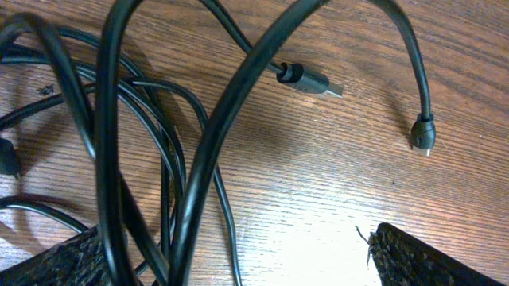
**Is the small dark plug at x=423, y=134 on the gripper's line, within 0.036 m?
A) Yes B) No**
B

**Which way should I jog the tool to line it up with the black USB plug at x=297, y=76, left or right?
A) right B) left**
A

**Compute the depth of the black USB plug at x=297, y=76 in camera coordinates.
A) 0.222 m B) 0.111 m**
B

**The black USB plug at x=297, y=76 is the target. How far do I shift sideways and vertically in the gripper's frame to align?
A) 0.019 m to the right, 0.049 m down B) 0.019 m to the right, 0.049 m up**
B

